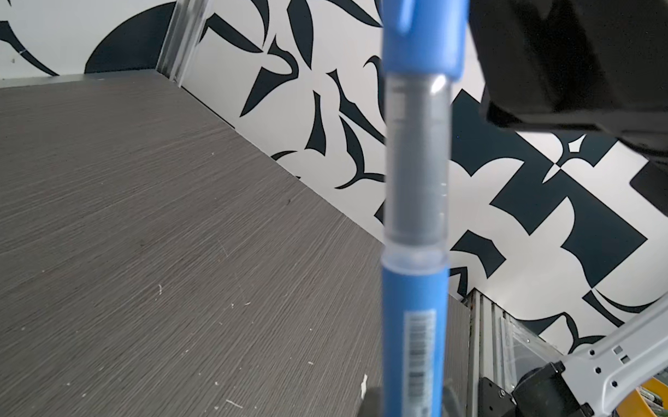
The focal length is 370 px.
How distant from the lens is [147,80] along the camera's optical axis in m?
0.700

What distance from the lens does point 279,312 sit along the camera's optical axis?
471 millimetres

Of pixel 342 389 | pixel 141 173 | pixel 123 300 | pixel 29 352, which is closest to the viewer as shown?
pixel 29 352

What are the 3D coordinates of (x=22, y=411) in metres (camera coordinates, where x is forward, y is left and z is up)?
(0.311, 0.214, -0.134)

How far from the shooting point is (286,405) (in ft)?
1.282

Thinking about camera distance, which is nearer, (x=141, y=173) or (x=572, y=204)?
(x=141, y=173)

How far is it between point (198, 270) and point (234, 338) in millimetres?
89

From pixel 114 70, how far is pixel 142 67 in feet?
0.176

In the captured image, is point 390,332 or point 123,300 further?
point 123,300

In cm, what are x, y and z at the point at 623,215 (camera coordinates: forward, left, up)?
(56.7, -51.8, -1.3)

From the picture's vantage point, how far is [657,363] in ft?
1.056

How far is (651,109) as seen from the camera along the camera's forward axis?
0.069 m

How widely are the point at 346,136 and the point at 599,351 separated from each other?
1.716 feet

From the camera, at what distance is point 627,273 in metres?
0.598

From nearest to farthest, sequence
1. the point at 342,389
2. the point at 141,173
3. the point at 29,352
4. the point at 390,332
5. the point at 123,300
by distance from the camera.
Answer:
1. the point at 390,332
2. the point at 29,352
3. the point at 123,300
4. the point at 342,389
5. the point at 141,173

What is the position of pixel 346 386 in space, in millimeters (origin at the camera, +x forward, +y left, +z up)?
(436, -19, -194)

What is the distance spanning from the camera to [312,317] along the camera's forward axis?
0.488 meters

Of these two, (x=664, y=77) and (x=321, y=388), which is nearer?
(x=664, y=77)

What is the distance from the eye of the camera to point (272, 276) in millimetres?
508

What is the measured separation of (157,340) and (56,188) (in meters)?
0.202

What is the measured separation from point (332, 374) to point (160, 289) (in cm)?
20.6

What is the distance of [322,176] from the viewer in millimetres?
764

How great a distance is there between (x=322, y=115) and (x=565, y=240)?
0.514 metres
